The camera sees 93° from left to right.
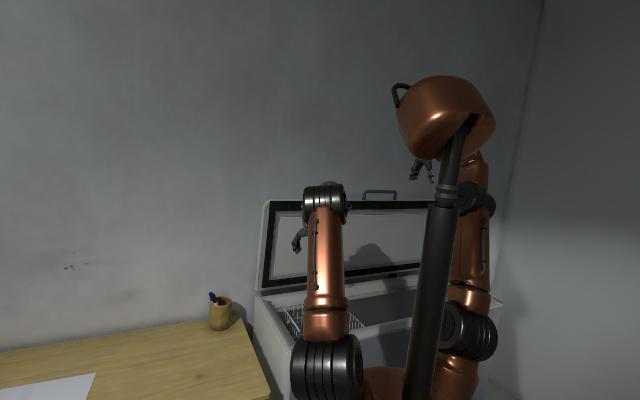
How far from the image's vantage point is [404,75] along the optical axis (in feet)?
4.922

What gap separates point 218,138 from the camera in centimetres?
117.9

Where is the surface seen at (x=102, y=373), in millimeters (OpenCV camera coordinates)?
(-672, 536, 946)

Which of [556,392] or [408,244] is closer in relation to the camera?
[408,244]

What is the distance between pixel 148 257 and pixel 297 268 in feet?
1.922

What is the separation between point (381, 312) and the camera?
63.50 inches

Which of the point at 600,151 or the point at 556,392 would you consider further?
the point at 556,392

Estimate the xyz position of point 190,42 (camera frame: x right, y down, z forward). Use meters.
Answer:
(-0.457, -0.555, 1.080)

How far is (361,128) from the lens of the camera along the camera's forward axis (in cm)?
144.9

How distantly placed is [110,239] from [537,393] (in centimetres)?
245.8

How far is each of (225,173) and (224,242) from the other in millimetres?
285

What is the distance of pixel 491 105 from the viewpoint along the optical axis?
1808 millimetres

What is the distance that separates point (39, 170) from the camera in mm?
964

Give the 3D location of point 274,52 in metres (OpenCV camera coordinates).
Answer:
(-0.180, -0.583, 1.211)

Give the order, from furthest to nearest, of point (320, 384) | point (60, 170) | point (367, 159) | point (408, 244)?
1. point (408, 244)
2. point (367, 159)
3. point (60, 170)
4. point (320, 384)

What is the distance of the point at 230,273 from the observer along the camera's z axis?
129.8 cm

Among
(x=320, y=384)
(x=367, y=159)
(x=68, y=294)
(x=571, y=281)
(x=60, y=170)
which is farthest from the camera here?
(x=571, y=281)

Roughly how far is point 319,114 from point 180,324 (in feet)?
3.418

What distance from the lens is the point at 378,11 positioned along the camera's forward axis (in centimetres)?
137.6

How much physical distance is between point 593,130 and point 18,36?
8.042 feet

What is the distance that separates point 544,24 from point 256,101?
1848 millimetres

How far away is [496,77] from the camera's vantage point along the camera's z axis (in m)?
1.783

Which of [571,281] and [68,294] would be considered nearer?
[68,294]
